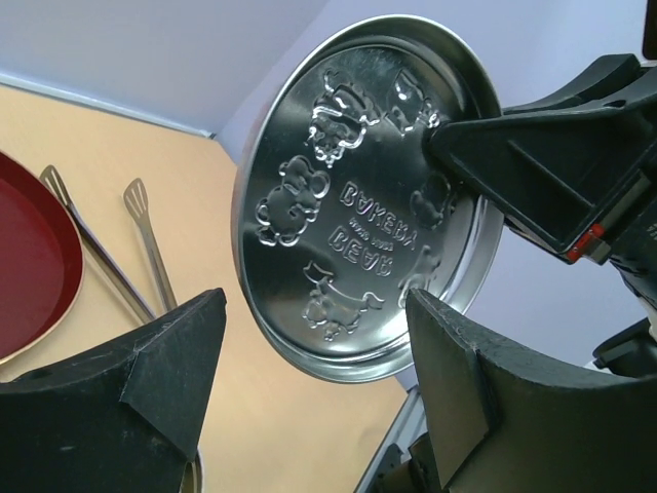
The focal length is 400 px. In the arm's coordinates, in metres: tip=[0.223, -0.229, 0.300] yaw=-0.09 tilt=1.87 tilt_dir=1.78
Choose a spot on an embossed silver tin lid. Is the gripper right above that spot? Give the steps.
Embossed silver tin lid: pixel (347, 221)
Going straight down, the gripper lands at: (307, 303)
Error right in the picture ~ -0.006 m, ignoring height (the point only appears right of the landing spot because of the viewpoint)
Error up in the picture ~ 0.020 m
Picture right, in the arm's axes = (cos(yaw), sin(yaw)) = (cos(-0.09), sin(-0.09)) = (0.996, -0.090)
Picture up, in the arm's axes = (-sin(yaw), cos(yaw)) = (0.090, 0.996)
Move = error right * picture right + error up * picture up = -0.006 * (0.996, -0.090) + 0.020 * (0.090, 0.996) = (-0.004, 0.020) m
New position = tip + move = (0.223, -0.229) + (-0.004, 0.020) = (0.219, -0.209) m
Length of the move = sqrt((-0.004)**2 + 0.020**2) = 0.02040 m
Lined up (within 0.02 m)? 0.02040 >= 0.02, so no
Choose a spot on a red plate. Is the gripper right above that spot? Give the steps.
Red plate: pixel (42, 259)
Going straight down, the gripper lands at: (307, 303)
Error right in the picture ~ -0.139 m
Error up in the picture ~ 0.233 m
Picture right, in the arm's axes = (cos(yaw), sin(yaw)) = (cos(-0.09), sin(-0.09)) = (0.996, -0.090)
Picture up, in the arm's axes = (-sin(yaw), cos(yaw)) = (0.090, 0.996)
Move = error right * picture right + error up * picture up = -0.139 * (0.996, -0.090) + 0.233 * (0.090, 0.996) = (-0.117, 0.245) m
New position = tip + move = (0.223, -0.229) + (-0.117, 0.245) = (0.106, 0.016) m
Length of the move = sqrt((-0.117)**2 + 0.245**2) = 0.272 m
Lined up (within 0.02 m)? 0.272 >= 0.02, so no
